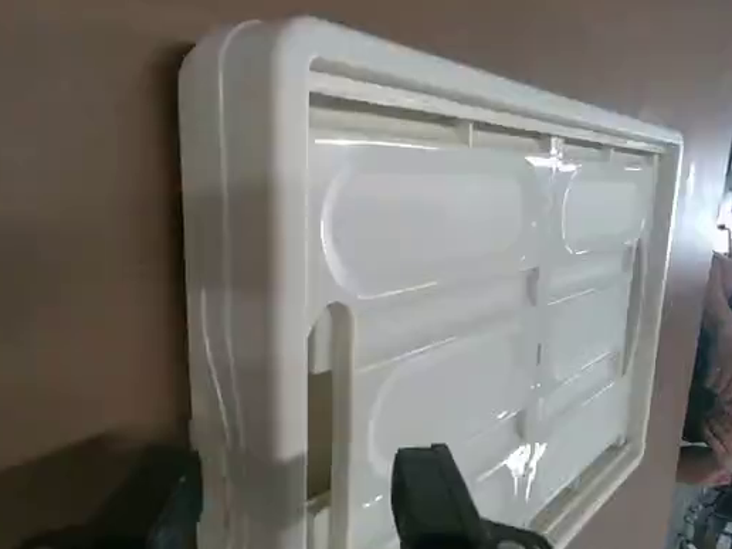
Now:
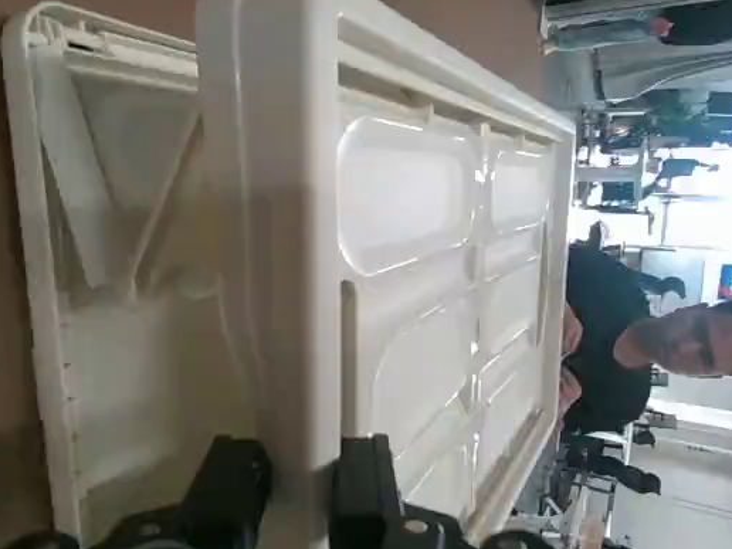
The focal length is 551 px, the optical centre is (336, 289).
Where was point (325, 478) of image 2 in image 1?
moved
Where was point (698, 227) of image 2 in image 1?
out of view
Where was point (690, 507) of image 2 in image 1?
out of view
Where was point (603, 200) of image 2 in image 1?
out of view
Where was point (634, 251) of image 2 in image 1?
out of view
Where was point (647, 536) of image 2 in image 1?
out of view
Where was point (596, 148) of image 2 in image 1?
out of view
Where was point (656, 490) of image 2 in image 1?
out of view
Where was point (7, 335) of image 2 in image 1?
[164, 410]
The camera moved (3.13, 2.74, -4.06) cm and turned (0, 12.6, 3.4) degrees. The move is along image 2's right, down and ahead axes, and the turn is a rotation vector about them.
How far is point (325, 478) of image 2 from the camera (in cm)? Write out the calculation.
Same point in image 1: it moved, so can't triangulate
Estimated depth ≈ 12.7 cm
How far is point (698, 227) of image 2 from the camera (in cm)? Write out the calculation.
Same point in image 1: out of view, so can't triangulate
Estimated depth ≈ 621.3 cm
